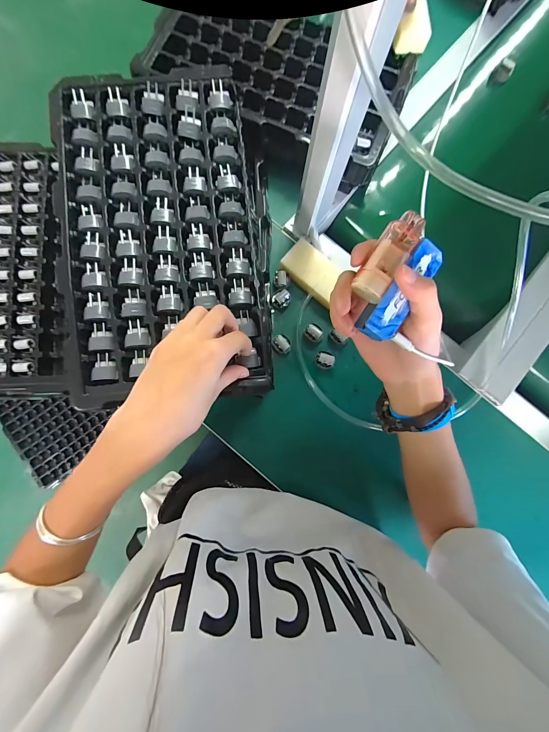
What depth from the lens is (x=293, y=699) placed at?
16.7 centimetres

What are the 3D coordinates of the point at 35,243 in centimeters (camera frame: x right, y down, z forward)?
(-33.8, -17.3, 42.4)

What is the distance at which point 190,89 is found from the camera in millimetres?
329

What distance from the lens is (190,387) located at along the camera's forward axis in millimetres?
228

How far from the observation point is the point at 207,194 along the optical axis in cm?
32.1

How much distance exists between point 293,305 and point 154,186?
223 millimetres

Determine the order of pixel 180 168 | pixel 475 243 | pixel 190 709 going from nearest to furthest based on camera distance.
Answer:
pixel 190 709 → pixel 180 168 → pixel 475 243

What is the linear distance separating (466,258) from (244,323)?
43.4 cm

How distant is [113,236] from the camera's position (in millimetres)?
312

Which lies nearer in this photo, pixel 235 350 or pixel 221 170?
pixel 235 350

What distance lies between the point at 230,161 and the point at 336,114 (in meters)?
0.120

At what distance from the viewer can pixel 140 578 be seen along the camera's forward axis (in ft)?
0.859

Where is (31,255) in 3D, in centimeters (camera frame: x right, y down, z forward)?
(-34.1, -15.5, 42.2)

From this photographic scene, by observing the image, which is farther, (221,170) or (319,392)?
(319,392)

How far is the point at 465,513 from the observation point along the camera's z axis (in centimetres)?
33.3

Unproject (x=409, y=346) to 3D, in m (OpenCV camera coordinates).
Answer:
(0.106, -0.016, 0.236)

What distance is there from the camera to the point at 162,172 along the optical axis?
1.070 ft

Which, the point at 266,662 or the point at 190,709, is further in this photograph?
the point at 266,662

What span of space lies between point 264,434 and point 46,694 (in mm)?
324

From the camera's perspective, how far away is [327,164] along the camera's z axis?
32.2cm

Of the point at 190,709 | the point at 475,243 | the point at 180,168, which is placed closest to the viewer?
the point at 190,709

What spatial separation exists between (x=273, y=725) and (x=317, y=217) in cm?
48.7

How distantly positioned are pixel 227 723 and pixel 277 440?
32.0cm
